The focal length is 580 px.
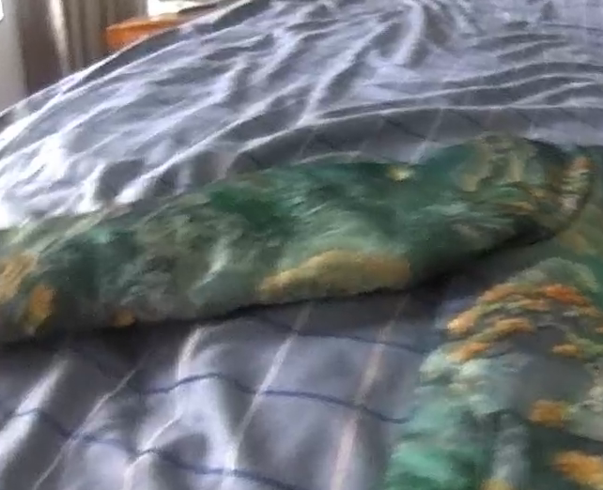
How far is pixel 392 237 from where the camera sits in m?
0.340

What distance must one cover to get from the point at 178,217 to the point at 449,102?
400 mm

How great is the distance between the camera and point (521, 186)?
416mm

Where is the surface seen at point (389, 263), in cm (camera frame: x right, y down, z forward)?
(5.0, 1.0, 32.7)

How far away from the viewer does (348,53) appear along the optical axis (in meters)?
0.902

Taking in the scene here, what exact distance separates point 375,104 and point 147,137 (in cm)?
24.0

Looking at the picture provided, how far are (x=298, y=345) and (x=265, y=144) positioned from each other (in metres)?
0.252

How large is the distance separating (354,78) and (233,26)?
0.509m

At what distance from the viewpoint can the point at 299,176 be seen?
424 millimetres

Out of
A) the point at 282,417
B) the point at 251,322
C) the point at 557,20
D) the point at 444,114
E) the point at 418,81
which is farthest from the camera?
the point at 557,20

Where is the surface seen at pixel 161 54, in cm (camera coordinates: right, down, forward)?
(-24.9, -32.8, 93.5)

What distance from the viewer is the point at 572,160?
453 millimetres

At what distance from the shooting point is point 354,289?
0.329 meters

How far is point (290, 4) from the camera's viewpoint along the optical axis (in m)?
1.363

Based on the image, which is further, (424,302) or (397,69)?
(397,69)

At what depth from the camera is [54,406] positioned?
0.278m

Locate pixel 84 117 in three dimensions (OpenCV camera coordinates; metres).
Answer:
(-0.274, -0.168, 0.679)

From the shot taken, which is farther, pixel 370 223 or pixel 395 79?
pixel 395 79

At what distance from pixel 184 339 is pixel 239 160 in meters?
0.220

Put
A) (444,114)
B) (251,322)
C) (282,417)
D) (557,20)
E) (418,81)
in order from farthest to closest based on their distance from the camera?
1. (557,20)
2. (418,81)
3. (444,114)
4. (251,322)
5. (282,417)

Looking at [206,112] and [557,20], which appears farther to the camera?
[557,20]

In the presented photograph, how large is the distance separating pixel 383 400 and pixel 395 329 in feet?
0.176

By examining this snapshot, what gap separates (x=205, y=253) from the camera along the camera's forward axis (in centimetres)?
34.3
